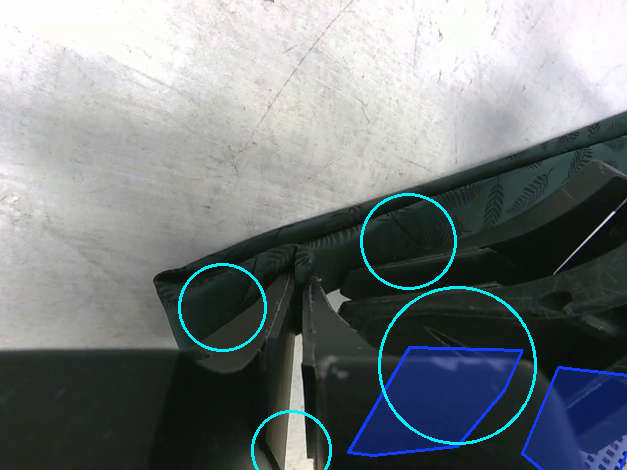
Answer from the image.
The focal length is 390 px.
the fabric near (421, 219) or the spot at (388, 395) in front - The spot at (388, 395).
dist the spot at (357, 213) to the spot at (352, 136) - 0.04 metres.
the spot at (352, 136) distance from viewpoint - 0.17 metres.
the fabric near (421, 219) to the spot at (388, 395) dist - 0.18 metres.
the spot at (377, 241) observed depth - 0.19 metres.
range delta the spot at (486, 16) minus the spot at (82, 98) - 0.07 metres.
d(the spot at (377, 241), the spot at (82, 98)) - 0.13 metres.
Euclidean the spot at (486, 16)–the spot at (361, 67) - 0.08 metres.
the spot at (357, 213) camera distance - 0.18 metres.
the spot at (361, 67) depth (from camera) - 0.16 metres.
